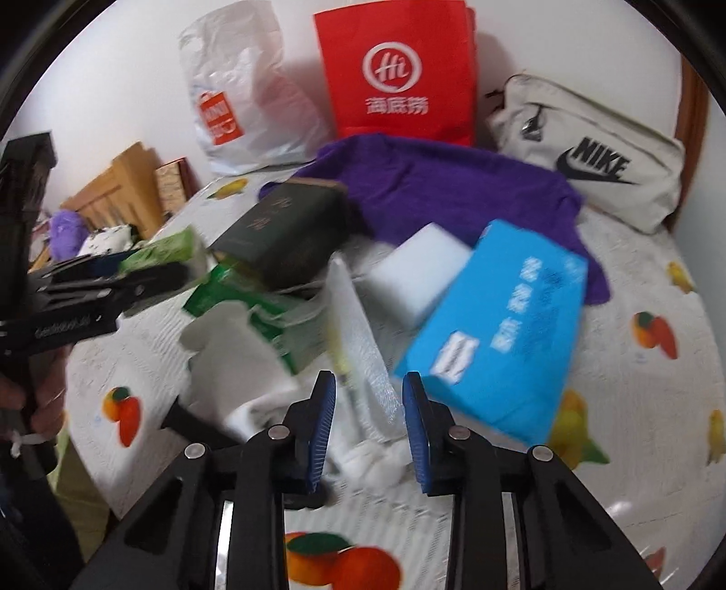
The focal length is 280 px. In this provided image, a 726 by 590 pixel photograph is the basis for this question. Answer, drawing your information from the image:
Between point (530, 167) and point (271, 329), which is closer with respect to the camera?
point (271, 329)

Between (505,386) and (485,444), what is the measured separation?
59 millimetres

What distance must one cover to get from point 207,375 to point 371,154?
1.239 ft

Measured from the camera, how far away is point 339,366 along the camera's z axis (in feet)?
0.552

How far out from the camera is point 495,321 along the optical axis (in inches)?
5.52

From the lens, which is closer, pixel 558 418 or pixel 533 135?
pixel 558 418

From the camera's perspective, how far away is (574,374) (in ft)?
0.554

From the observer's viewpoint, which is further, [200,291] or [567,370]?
[200,291]

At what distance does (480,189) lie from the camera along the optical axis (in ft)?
1.049

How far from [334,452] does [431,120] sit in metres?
0.427

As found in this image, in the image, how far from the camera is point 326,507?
0.139 metres

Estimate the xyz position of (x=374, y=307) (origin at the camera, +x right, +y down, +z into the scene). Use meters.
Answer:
(0.005, -0.001, 0.216)

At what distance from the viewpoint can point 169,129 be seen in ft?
1.793

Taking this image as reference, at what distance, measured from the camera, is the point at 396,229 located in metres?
0.255

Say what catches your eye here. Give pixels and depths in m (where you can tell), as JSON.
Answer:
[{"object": "green pack", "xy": [167, 247], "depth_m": 0.151}, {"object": "green packet", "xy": [272, 317], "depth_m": 0.196}, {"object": "purple towel", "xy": [445, 181], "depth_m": 0.338}, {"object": "blue tissue box", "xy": [499, 327], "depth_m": 0.137}, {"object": "upright clear plastic packet", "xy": [358, 327]}, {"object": "white sponge block", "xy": [418, 272], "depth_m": 0.202}]

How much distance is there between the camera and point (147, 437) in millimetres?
168

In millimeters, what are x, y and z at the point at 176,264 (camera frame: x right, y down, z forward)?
(-120, -28, 143)

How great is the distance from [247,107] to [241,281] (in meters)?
0.308
